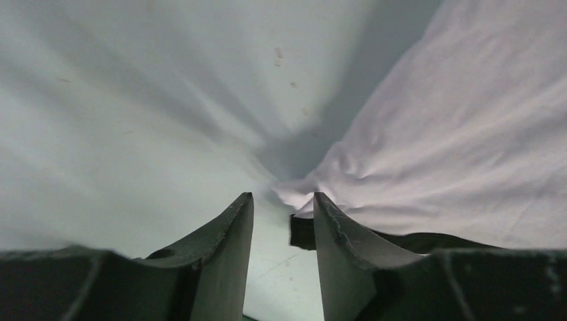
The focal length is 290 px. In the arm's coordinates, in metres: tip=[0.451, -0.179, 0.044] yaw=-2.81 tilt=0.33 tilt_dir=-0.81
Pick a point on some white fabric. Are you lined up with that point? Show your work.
White fabric: pixel (445, 163)
Where the gripper would land: (289, 168)
Offset right in the picture ≈ 0.085 m
Offset up in the picture ≈ 0.012 m
Picture right, in the arm's axes = (cos(yaw), sin(yaw)) = (cos(-2.81), sin(-2.81)) = (-0.946, -0.326)
Picture up, in the arm's axes = (-sin(yaw), cos(yaw)) = (0.326, -0.946)
Move = offset right × picture right + offset up × picture up = 0.085 × (-0.946, -0.326) + 0.012 × (0.326, -0.946) = (-0.076, -0.039) m
New position = tip + move = (0.451, -0.179) + (-0.076, -0.039) = (0.375, -0.218) m
Distance to move = √((-0.076)² + (-0.039)²) = 0.085 m
Lined up (within 0.02 m)? 0.085 ≥ 0.02, so no
